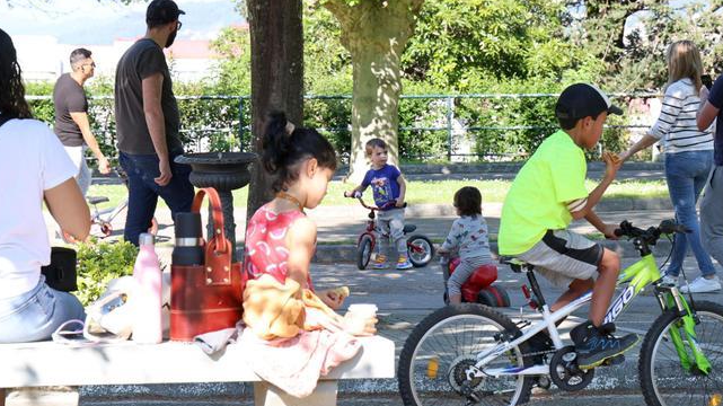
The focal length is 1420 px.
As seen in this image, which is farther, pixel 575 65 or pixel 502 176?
pixel 575 65

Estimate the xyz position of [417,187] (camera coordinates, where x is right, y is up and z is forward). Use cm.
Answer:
(88, 24, 2215)

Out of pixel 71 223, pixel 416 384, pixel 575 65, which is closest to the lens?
pixel 71 223

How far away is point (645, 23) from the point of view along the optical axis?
48825 mm

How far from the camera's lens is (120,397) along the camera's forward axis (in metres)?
8.14

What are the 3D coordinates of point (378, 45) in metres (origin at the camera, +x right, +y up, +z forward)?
(0.32, 3.01, 27.23)

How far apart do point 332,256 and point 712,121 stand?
19.0 ft

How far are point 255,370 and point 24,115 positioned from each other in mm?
1374

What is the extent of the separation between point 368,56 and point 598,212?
9.30 metres

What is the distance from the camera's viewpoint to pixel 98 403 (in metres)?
8.04

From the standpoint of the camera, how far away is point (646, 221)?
1797 cm

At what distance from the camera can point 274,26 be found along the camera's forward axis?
9394mm

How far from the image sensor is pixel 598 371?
27.0 feet

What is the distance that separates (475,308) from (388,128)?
21247mm

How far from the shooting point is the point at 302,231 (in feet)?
19.0

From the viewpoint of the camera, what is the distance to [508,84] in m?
35.0

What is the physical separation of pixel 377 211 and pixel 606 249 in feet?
23.6

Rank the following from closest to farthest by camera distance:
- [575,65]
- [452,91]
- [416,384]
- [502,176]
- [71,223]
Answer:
1. [71,223]
2. [416,384]
3. [502,176]
4. [452,91]
5. [575,65]

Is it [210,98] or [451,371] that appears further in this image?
[210,98]

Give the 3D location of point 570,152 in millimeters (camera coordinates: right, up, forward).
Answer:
(1045, 251, 7108)

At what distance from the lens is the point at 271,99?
941cm

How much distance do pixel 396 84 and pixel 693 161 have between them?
16760mm

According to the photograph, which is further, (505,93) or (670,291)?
(505,93)
